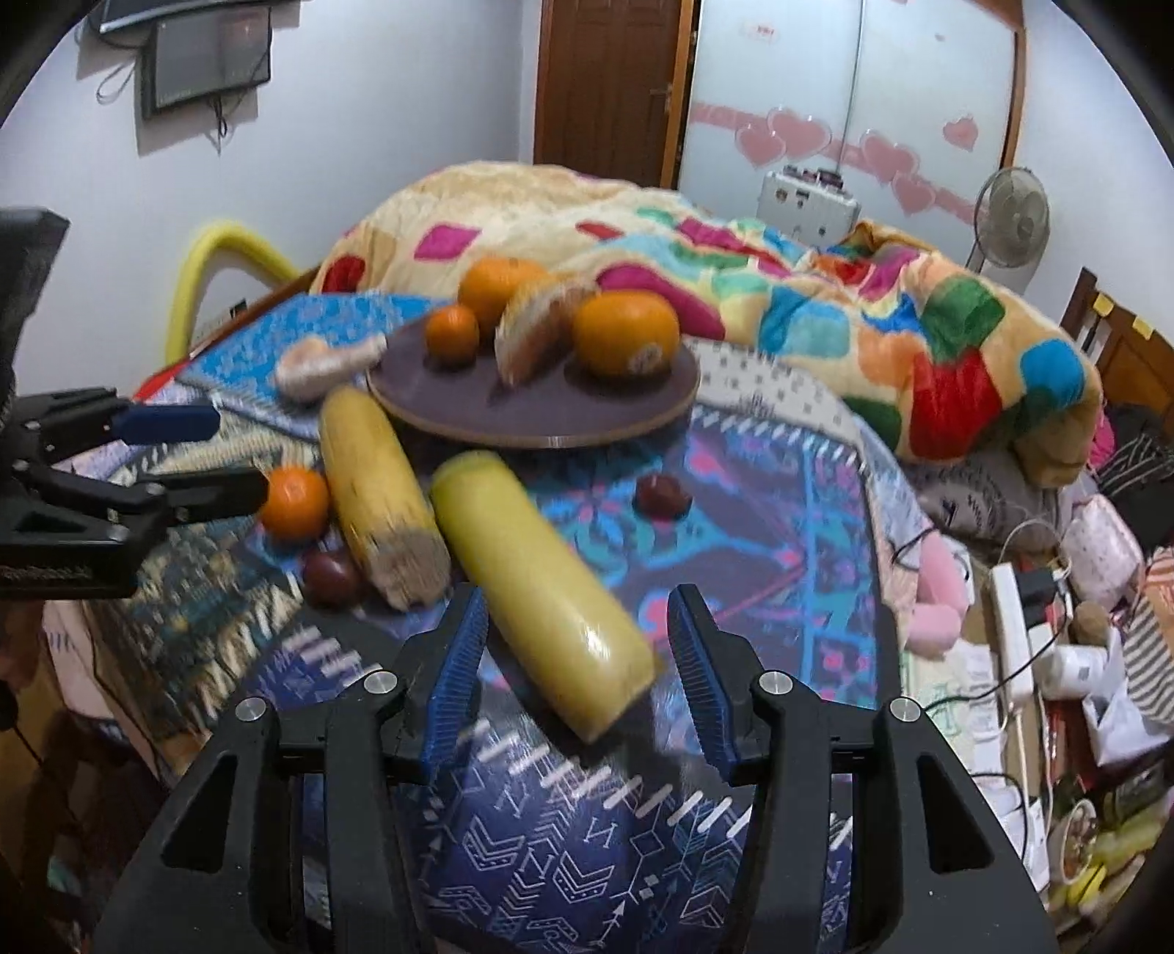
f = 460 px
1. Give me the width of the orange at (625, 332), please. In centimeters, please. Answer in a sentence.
My estimate is 6.0cm.
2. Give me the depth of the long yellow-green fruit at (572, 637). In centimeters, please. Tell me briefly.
Depth: 12.3cm.
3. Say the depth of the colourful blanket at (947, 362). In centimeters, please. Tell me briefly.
43.5cm.
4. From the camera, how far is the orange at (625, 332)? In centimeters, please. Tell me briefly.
Around 23.1cm.
